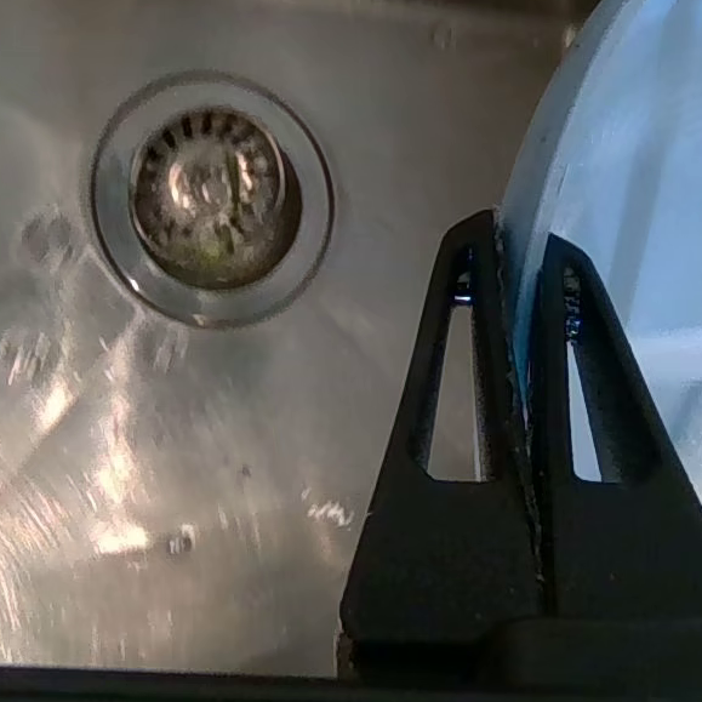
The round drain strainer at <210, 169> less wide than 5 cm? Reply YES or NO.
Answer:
NO
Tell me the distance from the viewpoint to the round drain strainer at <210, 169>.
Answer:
36.0 cm
